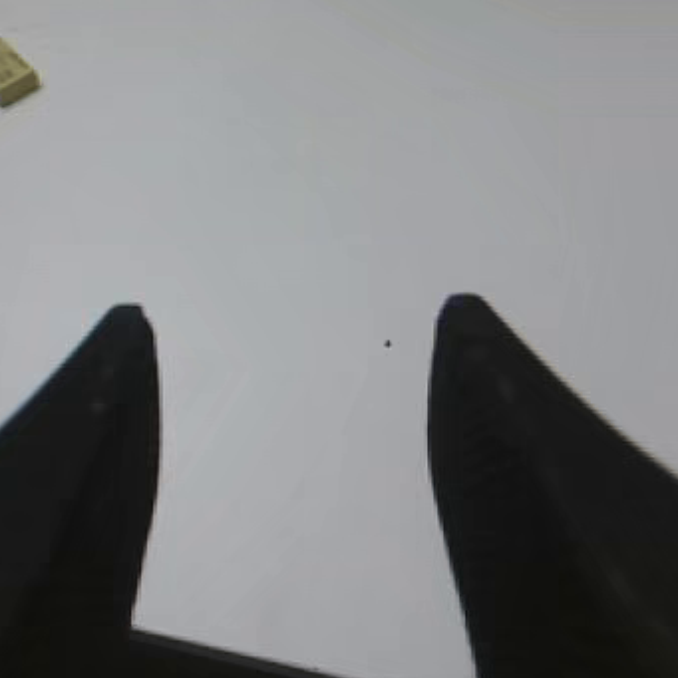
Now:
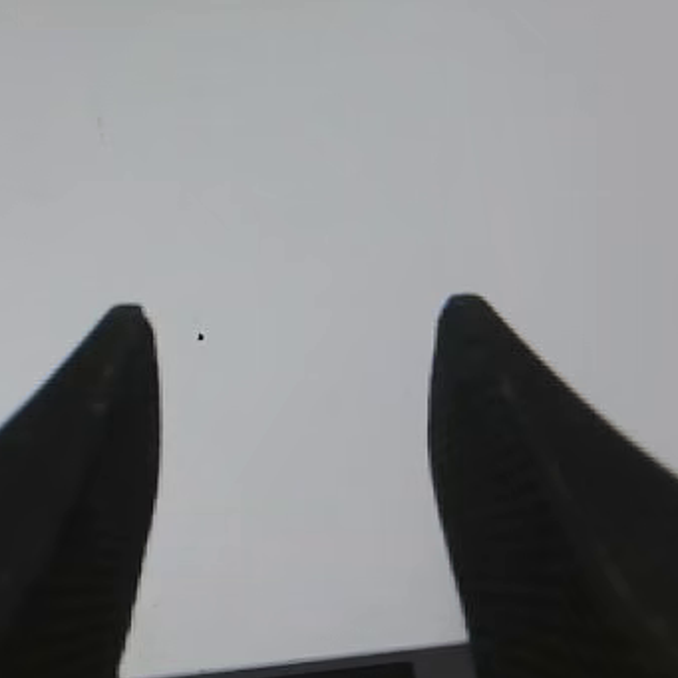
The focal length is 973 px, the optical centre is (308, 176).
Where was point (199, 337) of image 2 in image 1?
[387, 343]
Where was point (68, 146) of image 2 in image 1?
[309, 124]
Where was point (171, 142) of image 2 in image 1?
[407, 146]
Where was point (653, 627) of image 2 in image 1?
on the gripper
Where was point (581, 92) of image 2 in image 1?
out of view
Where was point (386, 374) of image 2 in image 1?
hidden
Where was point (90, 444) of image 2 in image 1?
on the gripper
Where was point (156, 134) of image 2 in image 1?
[394, 134]
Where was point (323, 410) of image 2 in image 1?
hidden
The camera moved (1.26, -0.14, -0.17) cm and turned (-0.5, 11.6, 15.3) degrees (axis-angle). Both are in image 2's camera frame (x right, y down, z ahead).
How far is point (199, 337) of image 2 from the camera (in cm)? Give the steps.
Same point in image 1: (387, 343)
Lens distortion: small
Corrected for the turn = (387, 343) rotated by (0.5, -11.6, -15.3) degrees = (232, 334)
Shift in x = 232 - 199 = 33 px
Pixels from centre = 232 - 308 = -76 px
Depth = (focal length · move right - pixels from centre · move ahead) / shift = (973 · 1.26 - (-76) · (-0.17)) / 33 = (1225.98 - 12.92) / 33 = 1213.06 / 33 = 36.8 cm
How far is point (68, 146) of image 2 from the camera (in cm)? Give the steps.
Same point in image 1: (309, 124)
Lens distortion: small
Corrected for the turn = (309, 124) rotated by (0.5, -11.6, -15.3) degrees = (96, 143)
Shift in x = 96 - 68 = 28 px
Pixels from centre = 96 - 308 = -212 px
Depth = (focal length · move right - pixels from centre · move ahead) / shift = (973 · 1.26 - (-212) · (-0.17)) / 28 = (1225.98 - 36.04) / 28 = 1189.94 / 28 = 42.5 cm
